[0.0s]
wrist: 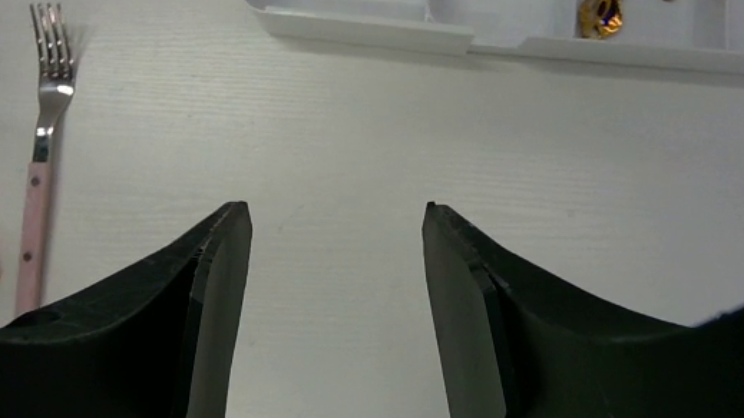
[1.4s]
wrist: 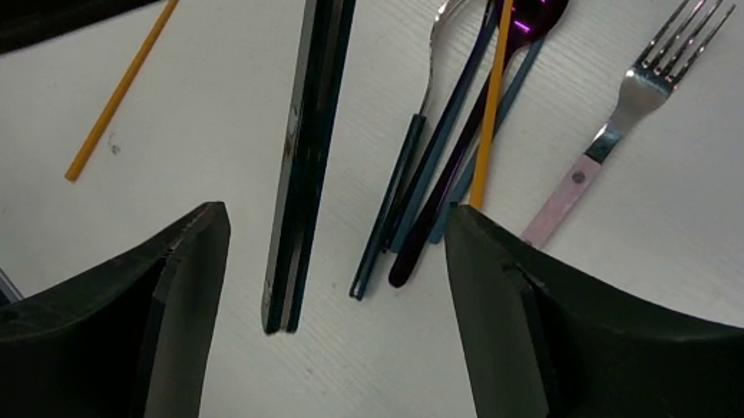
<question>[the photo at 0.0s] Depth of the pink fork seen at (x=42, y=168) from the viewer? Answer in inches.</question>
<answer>13.8 inches</answer>
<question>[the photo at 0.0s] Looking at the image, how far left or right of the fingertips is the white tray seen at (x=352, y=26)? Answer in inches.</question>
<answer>0.4 inches to the right</answer>
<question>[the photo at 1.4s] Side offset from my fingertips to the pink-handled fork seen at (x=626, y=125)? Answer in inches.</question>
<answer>6.0 inches to the right</answer>
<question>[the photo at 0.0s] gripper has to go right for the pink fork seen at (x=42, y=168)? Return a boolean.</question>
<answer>false</answer>
